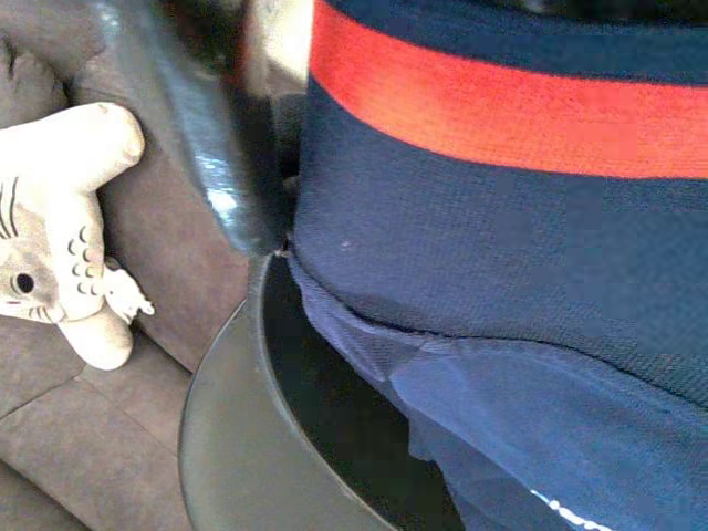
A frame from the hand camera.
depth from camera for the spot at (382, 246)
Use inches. around 3.4in
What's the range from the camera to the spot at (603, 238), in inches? around 2.8in
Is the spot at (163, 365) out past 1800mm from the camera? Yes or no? no
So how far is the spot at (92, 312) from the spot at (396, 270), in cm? around 79.1cm
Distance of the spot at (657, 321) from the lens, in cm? around 7.5cm
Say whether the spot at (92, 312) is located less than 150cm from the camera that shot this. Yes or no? yes
